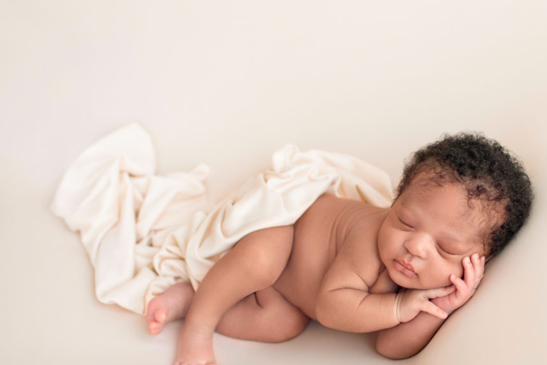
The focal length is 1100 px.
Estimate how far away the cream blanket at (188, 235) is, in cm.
110.4
